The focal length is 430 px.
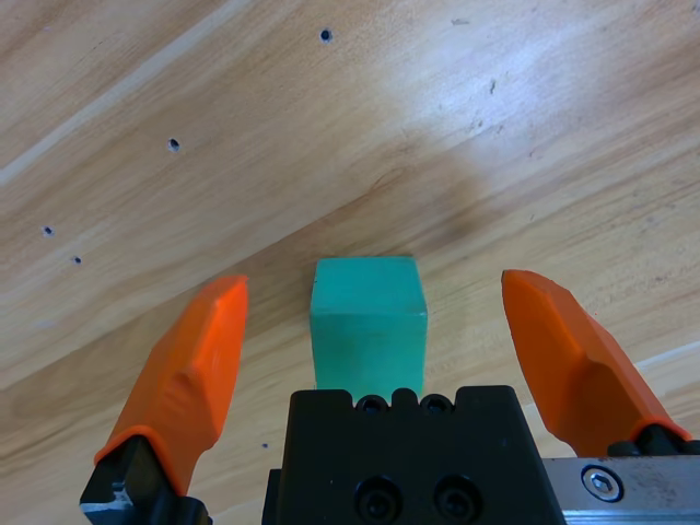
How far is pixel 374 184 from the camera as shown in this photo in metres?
0.164

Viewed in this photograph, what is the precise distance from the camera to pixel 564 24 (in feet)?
0.449

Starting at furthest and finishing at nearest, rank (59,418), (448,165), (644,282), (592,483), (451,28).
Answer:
(59,418) → (644,282) → (448,165) → (451,28) → (592,483)

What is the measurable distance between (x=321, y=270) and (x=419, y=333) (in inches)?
1.87

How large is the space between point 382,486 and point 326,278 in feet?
0.361

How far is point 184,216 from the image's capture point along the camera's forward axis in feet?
0.565

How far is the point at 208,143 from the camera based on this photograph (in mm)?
158

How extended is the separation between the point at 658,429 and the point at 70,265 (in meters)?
0.209

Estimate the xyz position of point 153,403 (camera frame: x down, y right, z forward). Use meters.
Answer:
(0.028, -0.039, 0.086)

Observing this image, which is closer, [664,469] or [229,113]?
[664,469]

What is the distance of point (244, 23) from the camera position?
0.138 meters

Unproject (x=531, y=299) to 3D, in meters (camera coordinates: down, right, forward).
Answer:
(0.009, 0.050, 0.119)

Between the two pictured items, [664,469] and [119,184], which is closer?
[664,469]

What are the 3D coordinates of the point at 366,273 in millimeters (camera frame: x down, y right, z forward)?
(3, 7, 168)

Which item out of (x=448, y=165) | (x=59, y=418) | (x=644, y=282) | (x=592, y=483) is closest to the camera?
(x=592, y=483)

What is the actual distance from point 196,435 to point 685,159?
0.187 metres

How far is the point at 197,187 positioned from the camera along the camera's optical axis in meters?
0.166

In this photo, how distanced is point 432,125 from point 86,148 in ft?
0.420

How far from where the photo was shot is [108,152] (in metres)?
0.160

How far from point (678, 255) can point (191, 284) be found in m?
0.207

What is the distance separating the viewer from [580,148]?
0.156 m

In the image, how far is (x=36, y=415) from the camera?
23.1 centimetres

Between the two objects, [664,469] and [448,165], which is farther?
[448,165]
